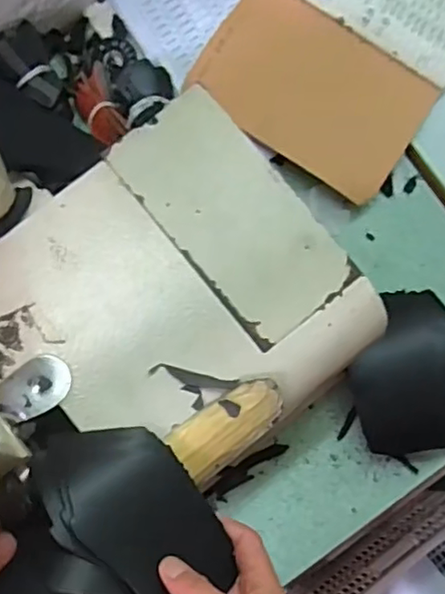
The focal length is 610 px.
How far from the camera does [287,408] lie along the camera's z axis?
43.1cm

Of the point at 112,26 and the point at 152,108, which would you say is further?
the point at 112,26

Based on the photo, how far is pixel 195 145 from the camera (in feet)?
1.495

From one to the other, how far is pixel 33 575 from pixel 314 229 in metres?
0.302

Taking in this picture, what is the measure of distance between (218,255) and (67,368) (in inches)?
5.15

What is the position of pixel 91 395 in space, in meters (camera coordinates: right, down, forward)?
(-0.088, 0.066, 0.393)

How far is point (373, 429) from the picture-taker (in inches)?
21.13

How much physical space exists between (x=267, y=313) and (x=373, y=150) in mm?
247

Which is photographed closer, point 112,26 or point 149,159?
point 149,159

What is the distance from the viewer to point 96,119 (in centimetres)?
57.5

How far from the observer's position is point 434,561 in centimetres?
127.2

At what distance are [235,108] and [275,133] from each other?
0.140 ft

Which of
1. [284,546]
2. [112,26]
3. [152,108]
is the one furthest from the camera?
[112,26]

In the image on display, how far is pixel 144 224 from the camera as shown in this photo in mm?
435

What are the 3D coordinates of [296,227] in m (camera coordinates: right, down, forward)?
(0.048, -0.042, 0.455)

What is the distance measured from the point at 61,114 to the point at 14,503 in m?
0.362

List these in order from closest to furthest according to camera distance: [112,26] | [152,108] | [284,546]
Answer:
[152,108]
[284,546]
[112,26]

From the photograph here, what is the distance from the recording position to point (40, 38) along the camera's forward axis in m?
0.590

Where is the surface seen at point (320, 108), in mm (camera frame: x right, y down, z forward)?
(81, -159, 622)

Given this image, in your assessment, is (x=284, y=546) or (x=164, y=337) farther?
(x=284, y=546)

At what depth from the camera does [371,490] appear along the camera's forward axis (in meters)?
0.552

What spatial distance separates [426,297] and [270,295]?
22.9cm

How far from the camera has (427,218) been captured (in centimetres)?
63.0
